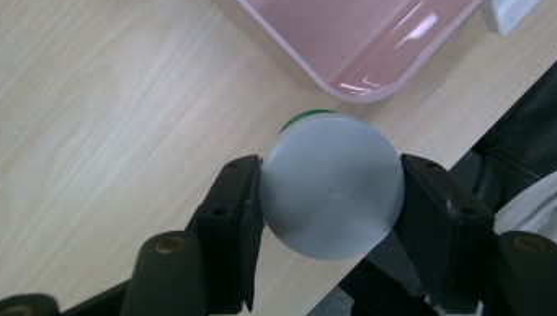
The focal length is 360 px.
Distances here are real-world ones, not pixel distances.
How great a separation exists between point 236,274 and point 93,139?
0.785 feet

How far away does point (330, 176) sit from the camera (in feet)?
0.306

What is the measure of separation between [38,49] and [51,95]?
32mm

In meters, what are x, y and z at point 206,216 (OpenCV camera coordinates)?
(-0.015, 0.012, 0.073)

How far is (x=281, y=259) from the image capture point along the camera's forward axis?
302 millimetres

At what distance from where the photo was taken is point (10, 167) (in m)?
0.274

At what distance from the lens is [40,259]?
0.951 ft

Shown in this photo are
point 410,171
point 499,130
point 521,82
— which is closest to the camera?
point 410,171

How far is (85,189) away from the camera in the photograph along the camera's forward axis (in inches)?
11.03

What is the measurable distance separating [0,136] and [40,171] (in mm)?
35

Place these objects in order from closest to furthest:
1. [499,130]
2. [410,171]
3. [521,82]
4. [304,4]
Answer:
[410,171] < [304,4] < [521,82] < [499,130]

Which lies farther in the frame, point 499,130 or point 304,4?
point 499,130

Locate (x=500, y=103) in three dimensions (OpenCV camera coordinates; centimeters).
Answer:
(18.7, -4.5, 28.8)

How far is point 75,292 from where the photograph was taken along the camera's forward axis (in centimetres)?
29.7

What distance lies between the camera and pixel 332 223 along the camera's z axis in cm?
9.6

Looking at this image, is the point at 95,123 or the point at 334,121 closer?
the point at 334,121

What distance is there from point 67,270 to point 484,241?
317 mm

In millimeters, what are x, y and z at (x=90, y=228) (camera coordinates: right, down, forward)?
(-148, 56, 287)

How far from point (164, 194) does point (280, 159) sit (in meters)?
0.213

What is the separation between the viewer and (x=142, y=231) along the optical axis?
0.290m

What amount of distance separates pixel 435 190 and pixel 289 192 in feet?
0.119

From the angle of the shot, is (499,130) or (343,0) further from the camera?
(499,130)

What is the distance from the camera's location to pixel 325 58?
0.889ft
